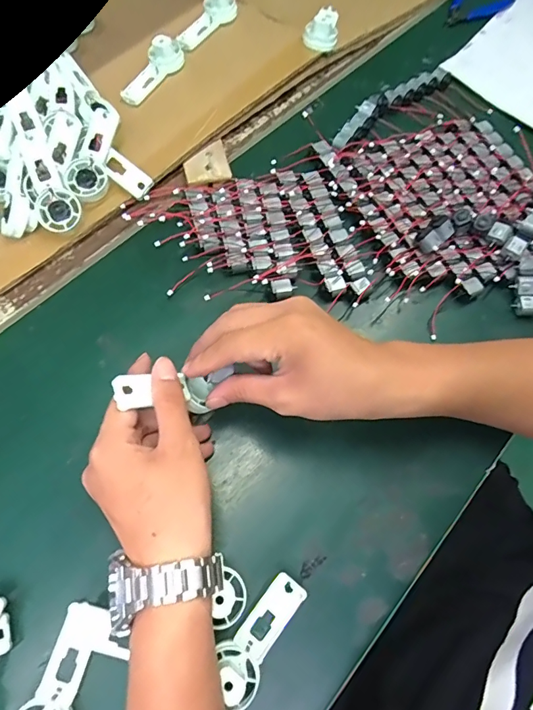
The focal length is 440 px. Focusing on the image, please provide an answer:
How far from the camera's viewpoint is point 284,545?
0.344 meters

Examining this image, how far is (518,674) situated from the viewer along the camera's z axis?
26.3 centimetres

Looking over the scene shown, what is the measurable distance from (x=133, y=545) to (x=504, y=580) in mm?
350

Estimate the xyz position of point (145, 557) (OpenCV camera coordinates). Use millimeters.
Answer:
(-73, 122, 263)

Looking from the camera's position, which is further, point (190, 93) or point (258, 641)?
point (190, 93)

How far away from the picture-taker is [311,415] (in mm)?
303

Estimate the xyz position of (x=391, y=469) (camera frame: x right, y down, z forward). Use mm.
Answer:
(104, 96, 365)

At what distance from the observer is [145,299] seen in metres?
0.415

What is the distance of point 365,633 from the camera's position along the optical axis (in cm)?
32.8

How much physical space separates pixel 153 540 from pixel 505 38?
0.769m

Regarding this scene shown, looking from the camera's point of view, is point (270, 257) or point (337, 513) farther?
point (270, 257)

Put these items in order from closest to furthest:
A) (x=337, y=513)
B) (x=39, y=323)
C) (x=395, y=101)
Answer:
(x=337, y=513), (x=39, y=323), (x=395, y=101)

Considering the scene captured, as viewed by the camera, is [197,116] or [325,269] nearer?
[325,269]

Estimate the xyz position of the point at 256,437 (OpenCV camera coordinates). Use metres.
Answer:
(-0.009, 0.070, 0.373)

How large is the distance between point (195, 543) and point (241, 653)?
10.4cm

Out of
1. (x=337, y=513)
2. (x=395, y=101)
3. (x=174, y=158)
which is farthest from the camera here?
(x=395, y=101)

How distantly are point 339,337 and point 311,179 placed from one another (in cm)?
24.4

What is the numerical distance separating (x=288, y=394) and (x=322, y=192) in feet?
0.840

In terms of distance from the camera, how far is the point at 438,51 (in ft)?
1.862

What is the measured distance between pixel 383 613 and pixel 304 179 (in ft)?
1.339

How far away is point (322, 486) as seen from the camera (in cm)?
36.1

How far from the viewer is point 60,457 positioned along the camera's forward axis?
35.9 cm

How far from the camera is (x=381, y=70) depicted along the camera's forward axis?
57.1 centimetres
